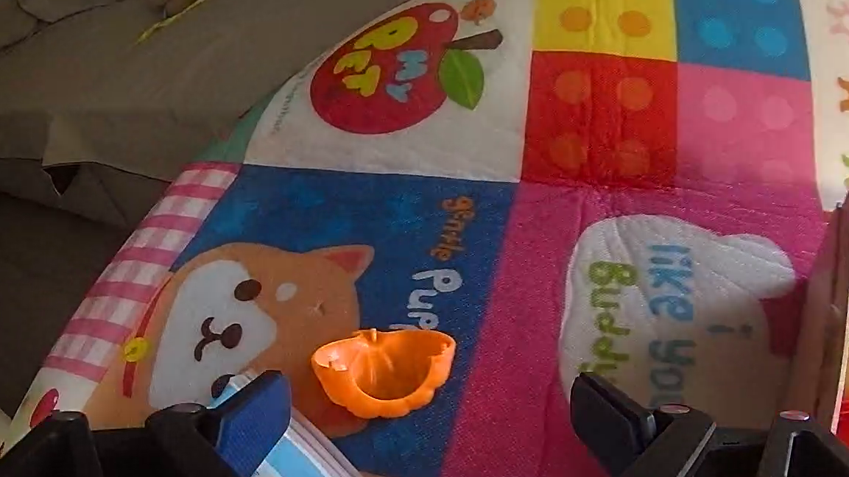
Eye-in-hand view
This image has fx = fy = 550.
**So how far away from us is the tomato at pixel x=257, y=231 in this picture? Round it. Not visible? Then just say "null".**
null

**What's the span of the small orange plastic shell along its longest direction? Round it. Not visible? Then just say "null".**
5cm

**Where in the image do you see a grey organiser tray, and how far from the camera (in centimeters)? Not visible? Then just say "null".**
null

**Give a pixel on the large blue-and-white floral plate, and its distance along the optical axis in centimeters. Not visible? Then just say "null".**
null

